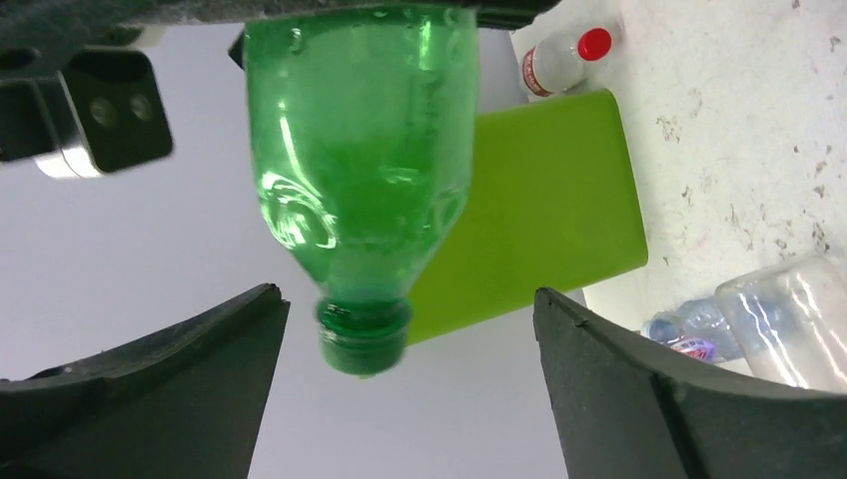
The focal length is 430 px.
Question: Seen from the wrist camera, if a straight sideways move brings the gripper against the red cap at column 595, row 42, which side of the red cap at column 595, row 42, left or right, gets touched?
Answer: Left

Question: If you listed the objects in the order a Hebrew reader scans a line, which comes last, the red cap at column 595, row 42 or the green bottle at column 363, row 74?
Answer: The green bottle

